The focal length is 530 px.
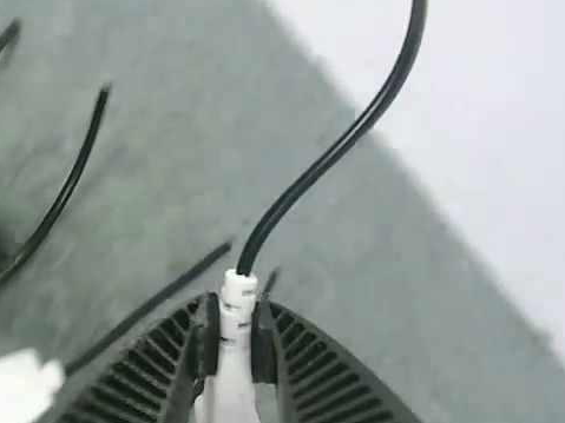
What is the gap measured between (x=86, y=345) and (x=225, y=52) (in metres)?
0.253

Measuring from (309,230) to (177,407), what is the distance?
0.998 feet

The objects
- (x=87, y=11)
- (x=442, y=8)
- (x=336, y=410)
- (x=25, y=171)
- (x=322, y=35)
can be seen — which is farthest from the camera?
(x=322, y=35)

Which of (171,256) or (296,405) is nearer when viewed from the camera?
(296,405)

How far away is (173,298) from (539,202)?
1.112 ft

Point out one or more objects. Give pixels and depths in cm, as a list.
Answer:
- white two-prong plug [229,405]: 12.8 cm

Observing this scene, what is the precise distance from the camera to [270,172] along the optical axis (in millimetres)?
395

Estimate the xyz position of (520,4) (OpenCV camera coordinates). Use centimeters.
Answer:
(17.5, -15.3, 39.6)

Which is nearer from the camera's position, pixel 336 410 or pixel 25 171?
pixel 336 410

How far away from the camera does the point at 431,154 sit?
0.496 meters

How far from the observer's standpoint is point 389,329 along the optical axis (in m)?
0.409

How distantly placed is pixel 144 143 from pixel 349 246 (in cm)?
17.7

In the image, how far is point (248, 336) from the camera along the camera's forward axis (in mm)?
127

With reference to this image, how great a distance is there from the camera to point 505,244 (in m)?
0.510

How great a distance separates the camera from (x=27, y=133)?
0.300 meters

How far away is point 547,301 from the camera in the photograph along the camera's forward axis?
0.525 metres

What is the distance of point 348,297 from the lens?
1.292 feet

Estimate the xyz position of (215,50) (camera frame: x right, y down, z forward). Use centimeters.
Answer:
(-5.3, -12.7, 41.7)
